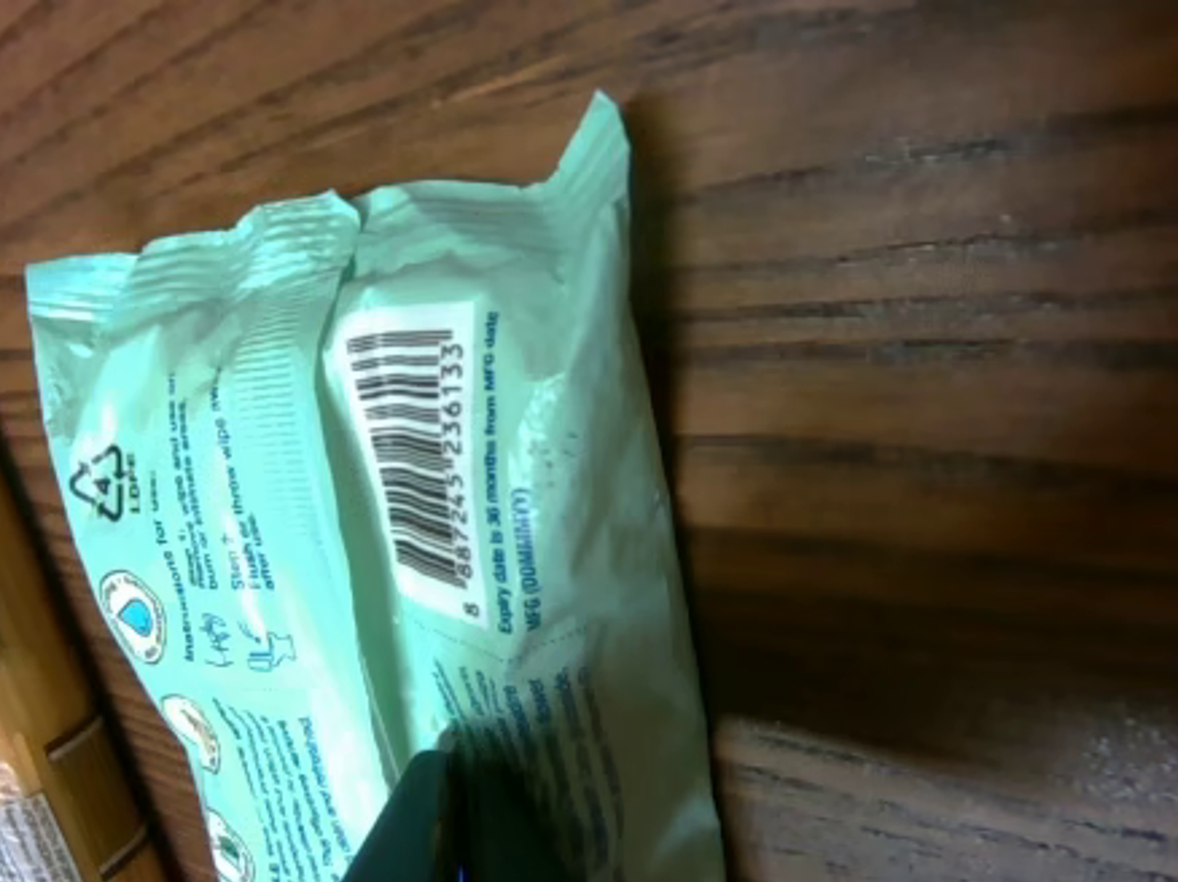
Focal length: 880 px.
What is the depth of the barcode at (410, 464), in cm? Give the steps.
Actual size ≈ 2.9 cm
Endpoints: (404, 311), (417, 598)
Apparent size = √((417 - 404)² + (598 - 311)²) = 287 px
Distance = focal length · actual size / apparent size = 880 · 2.9 / 287 = 8.9 cm
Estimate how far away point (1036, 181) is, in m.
0.062
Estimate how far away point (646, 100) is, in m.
0.076
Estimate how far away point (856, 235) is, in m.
0.070
